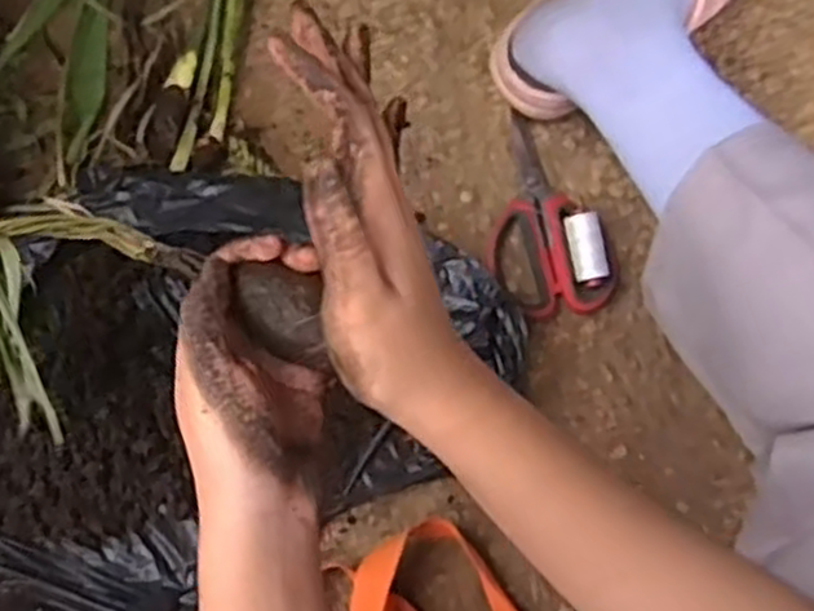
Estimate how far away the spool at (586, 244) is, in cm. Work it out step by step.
Opposite edges: (579, 211), (593, 285)
Real span ≈ 5.7 cm
Apparent span = √((593 − 579)² + (285 − 211)²) = 75 px
Focal length ≈ 950 px
Distance from the camera = focal length × real span ÷ apparent span = 950 × 5.7 ÷ 75 = 72.2 cm
